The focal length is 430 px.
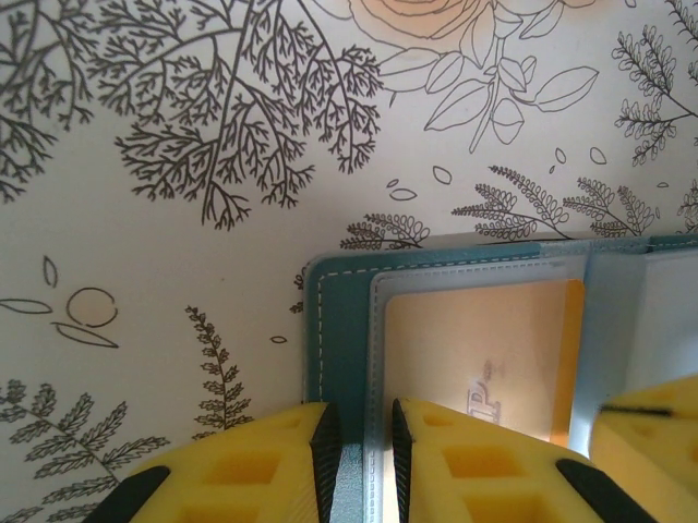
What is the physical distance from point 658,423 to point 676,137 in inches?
3.13

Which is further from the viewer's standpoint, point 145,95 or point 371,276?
point 371,276

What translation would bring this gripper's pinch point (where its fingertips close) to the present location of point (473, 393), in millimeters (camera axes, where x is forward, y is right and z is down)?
(12, 28, -1)

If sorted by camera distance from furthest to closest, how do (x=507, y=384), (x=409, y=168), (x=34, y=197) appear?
(x=507, y=384) → (x=409, y=168) → (x=34, y=197)

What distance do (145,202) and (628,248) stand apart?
0.401ft

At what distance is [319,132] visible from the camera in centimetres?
8.0

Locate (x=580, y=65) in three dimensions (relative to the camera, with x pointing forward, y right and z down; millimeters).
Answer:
(101, 55, -47)

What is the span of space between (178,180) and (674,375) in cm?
15.2

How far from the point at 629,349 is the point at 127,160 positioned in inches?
5.31

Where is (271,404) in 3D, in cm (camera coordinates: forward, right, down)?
(8.9, -1.7, 3.0)

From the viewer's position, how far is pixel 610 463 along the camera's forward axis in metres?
0.097

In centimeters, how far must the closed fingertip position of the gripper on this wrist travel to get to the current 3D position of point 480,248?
4.7

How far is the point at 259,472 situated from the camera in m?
0.061

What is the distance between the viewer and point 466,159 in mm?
94

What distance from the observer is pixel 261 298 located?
0.272ft

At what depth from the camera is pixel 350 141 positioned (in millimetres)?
83

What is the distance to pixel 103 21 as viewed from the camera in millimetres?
64

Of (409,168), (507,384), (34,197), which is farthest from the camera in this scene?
(507,384)

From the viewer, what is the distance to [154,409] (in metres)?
0.080

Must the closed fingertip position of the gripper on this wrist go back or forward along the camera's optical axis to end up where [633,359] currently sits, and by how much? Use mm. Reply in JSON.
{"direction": "forward", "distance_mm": 29}

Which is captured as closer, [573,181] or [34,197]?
[34,197]

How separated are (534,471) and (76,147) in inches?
3.40

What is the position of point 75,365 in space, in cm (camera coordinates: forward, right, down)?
(7.3, -4.8, 1.8)

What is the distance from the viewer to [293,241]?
83 mm

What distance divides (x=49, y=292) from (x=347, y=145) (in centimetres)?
5.8

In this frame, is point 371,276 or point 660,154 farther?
point 660,154

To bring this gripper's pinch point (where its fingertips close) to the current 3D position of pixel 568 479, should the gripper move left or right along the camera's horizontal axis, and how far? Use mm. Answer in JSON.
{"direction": "right", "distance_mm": 28}
